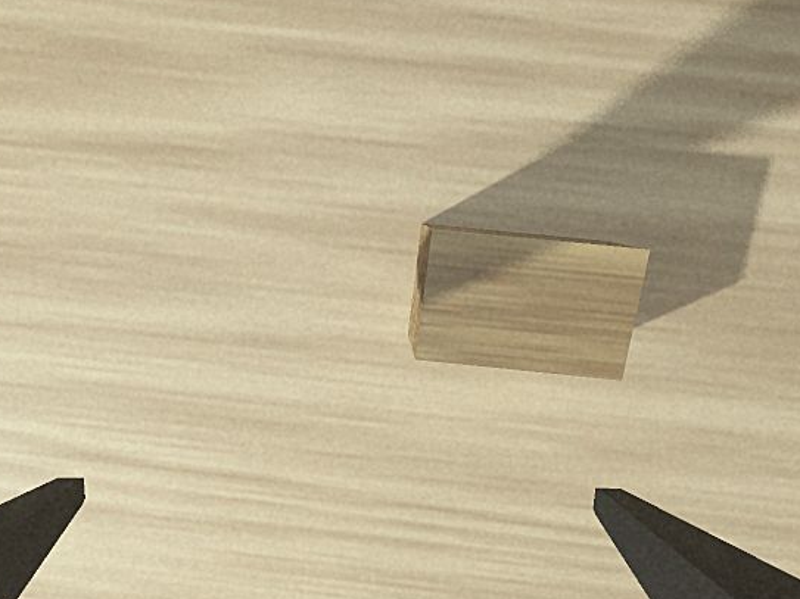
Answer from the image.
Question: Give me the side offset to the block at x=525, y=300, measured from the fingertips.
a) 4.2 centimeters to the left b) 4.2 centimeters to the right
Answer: b

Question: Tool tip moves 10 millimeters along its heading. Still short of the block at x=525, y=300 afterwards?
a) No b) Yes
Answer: b

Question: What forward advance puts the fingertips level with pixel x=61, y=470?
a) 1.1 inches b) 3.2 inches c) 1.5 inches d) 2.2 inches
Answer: d

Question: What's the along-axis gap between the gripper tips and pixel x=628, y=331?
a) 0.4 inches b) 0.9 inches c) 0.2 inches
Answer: b

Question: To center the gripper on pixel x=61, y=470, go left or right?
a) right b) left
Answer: b

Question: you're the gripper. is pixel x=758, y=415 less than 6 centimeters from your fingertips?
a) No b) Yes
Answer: a

